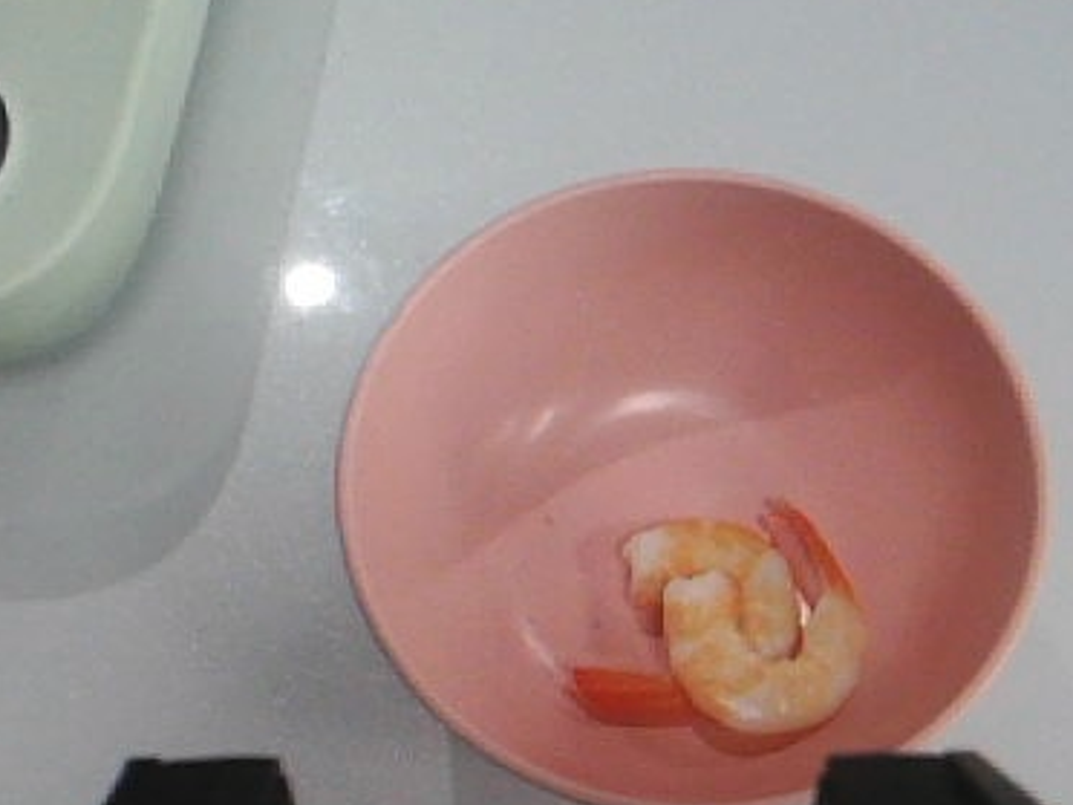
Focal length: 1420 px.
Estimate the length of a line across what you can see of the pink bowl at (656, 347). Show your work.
True size ≈ 13.3 cm
Edges: (387, 648), (991, 333)
Size in the image = sqrt((991 - 387)^2 + (648 - 333)^2) = 681 px
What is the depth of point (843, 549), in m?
0.308
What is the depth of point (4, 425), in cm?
35.0
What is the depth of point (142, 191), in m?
0.319
